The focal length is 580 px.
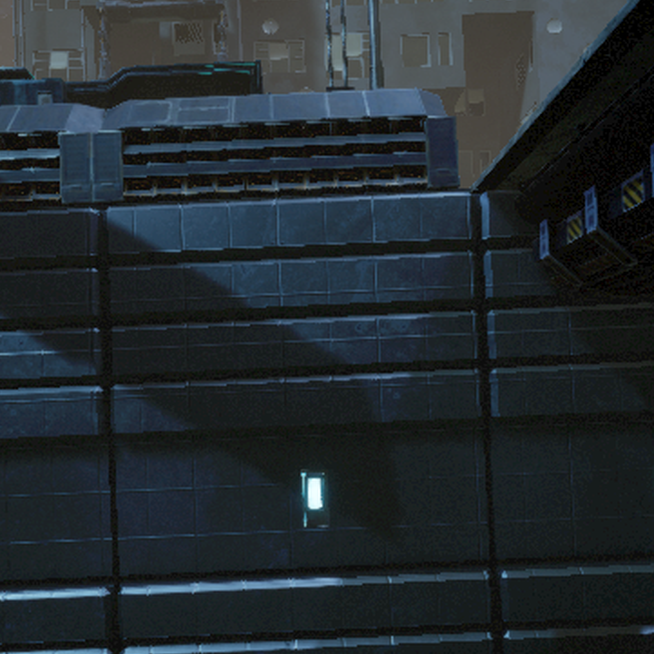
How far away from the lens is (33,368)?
8801 millimetres

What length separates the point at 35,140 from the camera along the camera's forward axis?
971 centimetres

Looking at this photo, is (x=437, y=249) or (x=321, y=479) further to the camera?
(x=437, y=249)

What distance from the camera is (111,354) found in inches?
352

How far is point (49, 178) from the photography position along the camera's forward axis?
9.53 metres

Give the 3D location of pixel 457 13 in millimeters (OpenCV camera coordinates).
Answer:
(5199, -12607, 25414)

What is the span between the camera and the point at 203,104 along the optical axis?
1033 centimetres

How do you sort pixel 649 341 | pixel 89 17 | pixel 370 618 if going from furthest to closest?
pixel 89 17
pixel 649 341
pixel 370 618

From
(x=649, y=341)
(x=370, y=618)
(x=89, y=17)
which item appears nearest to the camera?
(x=370, y=618)

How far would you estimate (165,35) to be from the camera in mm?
23028

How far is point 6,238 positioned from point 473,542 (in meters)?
8.83

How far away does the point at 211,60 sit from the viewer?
23.0 meters

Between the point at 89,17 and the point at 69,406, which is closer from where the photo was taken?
the point at 69,406

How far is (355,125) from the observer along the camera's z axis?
1005 centimetres

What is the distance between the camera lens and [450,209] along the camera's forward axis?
9490 mm

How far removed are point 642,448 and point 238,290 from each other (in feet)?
22.7

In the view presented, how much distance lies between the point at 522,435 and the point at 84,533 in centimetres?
717

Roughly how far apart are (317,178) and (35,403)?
5856 millimetres

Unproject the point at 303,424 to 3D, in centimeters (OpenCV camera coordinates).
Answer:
(-39, 156, 894)

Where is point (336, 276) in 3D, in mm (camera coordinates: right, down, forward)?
(112, -757, 9258)

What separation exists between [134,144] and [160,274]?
2.42 metres

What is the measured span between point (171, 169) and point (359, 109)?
3.31 m
